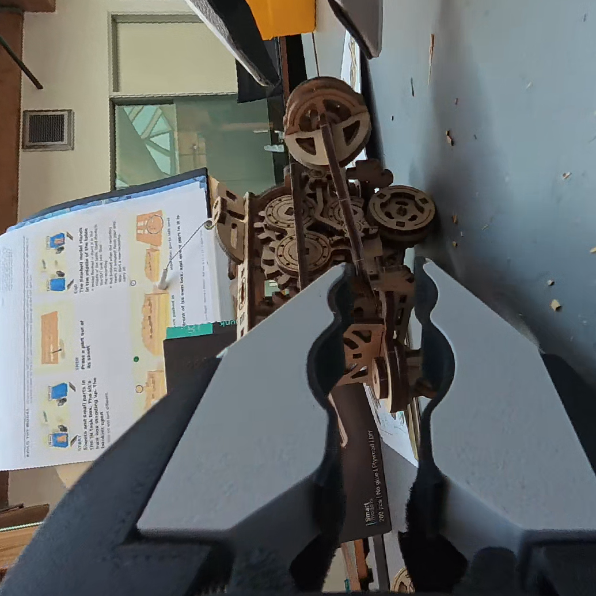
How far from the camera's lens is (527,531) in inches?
2.26

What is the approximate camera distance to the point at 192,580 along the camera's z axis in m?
0.061

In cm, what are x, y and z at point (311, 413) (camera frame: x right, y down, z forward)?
(0.3, 2.1, 8.2)

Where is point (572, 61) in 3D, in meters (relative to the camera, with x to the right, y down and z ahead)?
(0.054, -0.046, 0.083)

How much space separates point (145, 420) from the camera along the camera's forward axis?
0.087m

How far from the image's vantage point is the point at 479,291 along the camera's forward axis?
0.461 feet

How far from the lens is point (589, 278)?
8.4cm

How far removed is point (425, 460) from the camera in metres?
0.070

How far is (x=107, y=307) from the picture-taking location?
0.579 m

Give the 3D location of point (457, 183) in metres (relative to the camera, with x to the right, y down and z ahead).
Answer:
(0.055, -0.039, 0.150)

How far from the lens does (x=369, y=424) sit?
401 mm

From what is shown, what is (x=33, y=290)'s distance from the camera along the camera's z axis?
618mm
